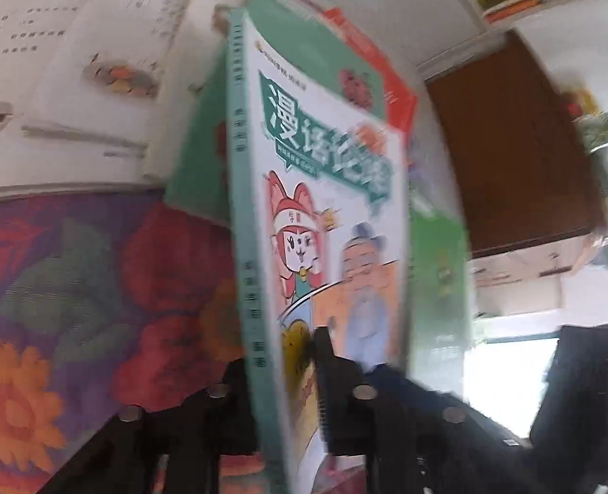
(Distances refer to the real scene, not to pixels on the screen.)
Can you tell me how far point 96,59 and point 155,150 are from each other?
62mm

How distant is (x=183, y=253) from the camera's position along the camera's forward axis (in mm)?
121

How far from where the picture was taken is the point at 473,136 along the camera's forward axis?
40.5 centimetres

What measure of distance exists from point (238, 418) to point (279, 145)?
11.2cm

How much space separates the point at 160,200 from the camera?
11.7 centimetres

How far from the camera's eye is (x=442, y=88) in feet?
1.48

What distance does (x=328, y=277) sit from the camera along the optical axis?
0.15 meters

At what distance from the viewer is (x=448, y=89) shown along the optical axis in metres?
0.44

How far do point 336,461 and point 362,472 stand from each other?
1.24 inches

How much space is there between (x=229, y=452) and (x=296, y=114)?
0.503 feet

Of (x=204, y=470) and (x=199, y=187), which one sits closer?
(x=204, y=470)

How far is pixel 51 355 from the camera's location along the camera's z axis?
74 millimetres

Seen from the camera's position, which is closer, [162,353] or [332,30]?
[162,353]

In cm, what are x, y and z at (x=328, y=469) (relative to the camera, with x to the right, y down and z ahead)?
(1.7, 13.8, 14.3)

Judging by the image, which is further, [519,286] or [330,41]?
[519,286]

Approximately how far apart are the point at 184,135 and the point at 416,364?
22.7cm

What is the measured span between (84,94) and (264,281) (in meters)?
0.12

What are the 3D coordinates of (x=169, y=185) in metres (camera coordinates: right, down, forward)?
(-0.057, -0.027, 0.114)

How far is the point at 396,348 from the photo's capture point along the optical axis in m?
0.19

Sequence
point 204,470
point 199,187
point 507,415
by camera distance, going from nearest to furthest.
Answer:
point 204,470
point 199,187
point 507,415

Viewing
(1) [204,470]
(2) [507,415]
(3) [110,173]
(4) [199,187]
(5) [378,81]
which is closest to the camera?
(1) [204,470]

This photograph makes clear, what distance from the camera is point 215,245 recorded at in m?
0.13

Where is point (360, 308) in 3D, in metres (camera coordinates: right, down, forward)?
(0.033, 0.036, 0.167)
